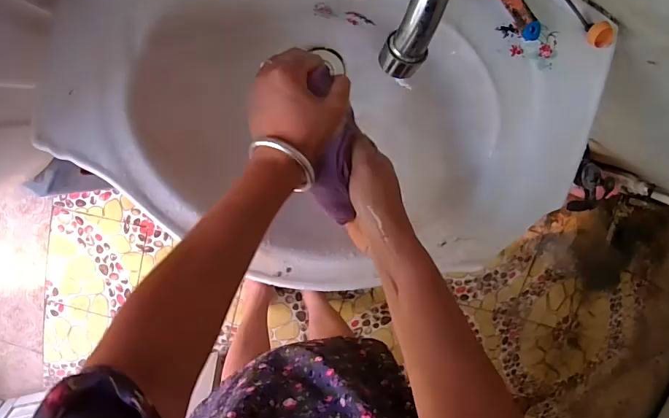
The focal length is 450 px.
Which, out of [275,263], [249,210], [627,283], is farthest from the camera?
[627,283]

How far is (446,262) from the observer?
498 mm

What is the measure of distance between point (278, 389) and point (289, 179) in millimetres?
427

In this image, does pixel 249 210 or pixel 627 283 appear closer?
pixel 249 210

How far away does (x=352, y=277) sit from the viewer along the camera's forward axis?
488 mm

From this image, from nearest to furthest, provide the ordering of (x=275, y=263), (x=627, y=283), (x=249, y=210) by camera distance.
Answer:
(x=249, y=210) → (x=275, y=263) → (x=627, y=283)

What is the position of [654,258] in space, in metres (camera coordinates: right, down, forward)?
(1.310, 0.140, 1.489)

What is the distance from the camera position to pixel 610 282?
58.51 inches

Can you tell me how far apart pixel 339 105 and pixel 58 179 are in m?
0.52

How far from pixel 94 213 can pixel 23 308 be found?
0.44 meters

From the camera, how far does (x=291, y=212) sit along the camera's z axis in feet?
1.61

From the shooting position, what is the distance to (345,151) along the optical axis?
0.42m

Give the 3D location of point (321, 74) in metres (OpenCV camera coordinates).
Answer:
(-0.010, -0.123, 0.398)

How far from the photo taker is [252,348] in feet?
3.16

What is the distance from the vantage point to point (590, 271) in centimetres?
146.9

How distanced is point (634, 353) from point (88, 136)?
2069 mm

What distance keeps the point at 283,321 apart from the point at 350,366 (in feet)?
1.90

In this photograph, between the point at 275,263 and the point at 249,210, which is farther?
the point at 275,263

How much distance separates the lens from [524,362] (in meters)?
1.49

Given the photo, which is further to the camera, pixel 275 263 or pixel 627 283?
pixel 627 283

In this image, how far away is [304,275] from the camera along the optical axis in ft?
1.59

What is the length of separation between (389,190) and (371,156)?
1.43 inches

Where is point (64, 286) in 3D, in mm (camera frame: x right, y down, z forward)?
(-819, 208, 1174)
